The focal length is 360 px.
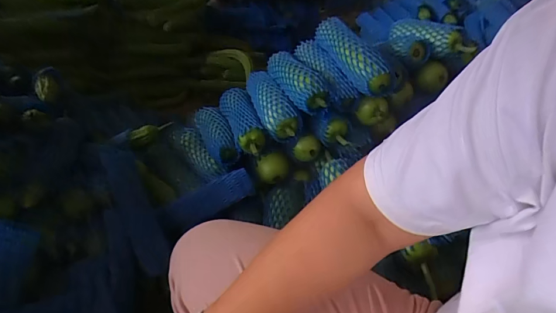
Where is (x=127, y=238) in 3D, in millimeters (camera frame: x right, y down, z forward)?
(-243, 133, 586)

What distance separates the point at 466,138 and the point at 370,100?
1.479ft

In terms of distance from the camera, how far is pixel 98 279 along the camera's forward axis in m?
0.546

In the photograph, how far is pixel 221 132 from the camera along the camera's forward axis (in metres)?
0.720

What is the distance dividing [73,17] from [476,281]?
1.172 m

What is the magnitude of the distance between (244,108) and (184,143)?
0.531ft

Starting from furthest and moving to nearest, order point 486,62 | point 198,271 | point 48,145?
point 48,145 → point 198,271 → point 486,62

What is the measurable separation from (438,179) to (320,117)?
420 millimetres

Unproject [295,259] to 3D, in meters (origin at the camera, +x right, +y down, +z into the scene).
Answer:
(0.015, 0.090, 0.318)

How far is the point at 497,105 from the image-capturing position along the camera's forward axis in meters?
0.215

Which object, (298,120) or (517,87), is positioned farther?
(298,120)

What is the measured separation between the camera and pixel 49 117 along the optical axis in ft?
2.142

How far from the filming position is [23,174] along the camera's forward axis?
21.80 inches

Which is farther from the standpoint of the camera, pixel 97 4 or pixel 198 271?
pixel 97 4

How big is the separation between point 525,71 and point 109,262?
1.885 ft

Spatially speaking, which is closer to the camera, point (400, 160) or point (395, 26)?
point (400, 160)

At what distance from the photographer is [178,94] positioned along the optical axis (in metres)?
1.205

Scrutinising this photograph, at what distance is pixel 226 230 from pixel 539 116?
0.395 metres

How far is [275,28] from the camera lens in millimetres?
1535

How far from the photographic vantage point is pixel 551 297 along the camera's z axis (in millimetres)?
184

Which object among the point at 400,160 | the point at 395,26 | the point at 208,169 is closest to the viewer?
the point at 400,160

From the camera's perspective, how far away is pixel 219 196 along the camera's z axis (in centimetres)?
67.6

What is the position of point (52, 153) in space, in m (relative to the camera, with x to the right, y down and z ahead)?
(-0.378, -0.005, 0.607)
